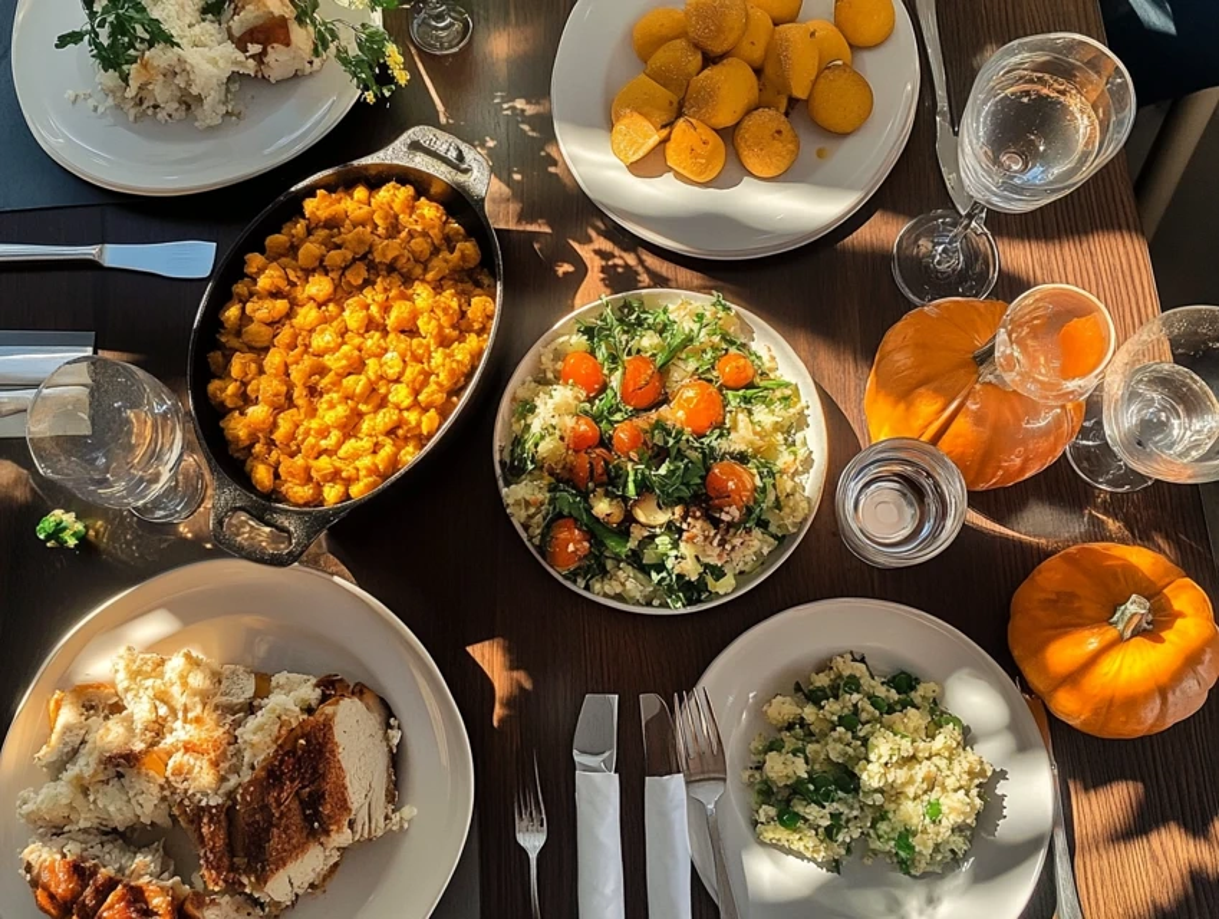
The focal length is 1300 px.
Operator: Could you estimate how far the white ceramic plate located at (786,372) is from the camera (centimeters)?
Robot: 92
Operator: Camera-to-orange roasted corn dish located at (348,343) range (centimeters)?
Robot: 91
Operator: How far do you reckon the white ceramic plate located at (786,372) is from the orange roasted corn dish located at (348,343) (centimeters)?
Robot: 31
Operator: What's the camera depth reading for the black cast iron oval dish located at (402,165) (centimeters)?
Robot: 91
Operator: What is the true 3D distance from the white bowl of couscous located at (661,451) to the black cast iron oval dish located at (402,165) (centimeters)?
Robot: 27
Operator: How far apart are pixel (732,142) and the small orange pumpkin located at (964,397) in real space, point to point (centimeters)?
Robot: 26
